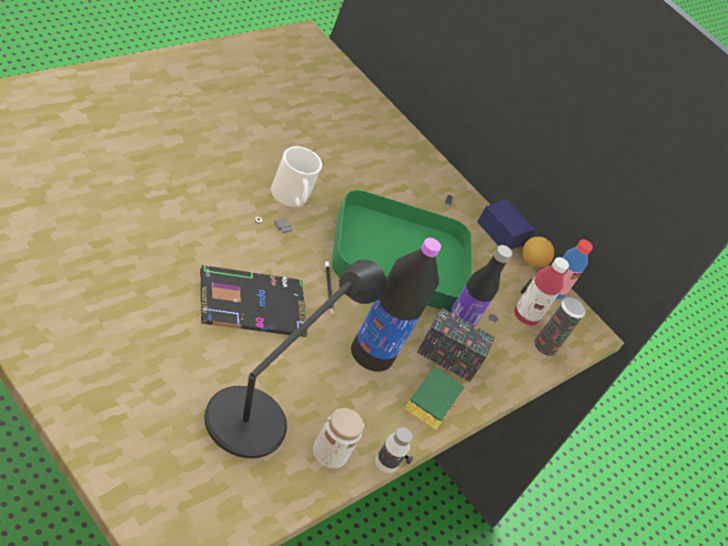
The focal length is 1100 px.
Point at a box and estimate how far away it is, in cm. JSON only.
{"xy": [505, 225], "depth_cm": 243.5}
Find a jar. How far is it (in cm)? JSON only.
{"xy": [338, 438], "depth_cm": 184.1}
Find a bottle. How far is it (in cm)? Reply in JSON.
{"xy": [541, 293], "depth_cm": 225.3}
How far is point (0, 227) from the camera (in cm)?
201.1
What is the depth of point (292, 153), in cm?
230.9
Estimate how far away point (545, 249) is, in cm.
241.2
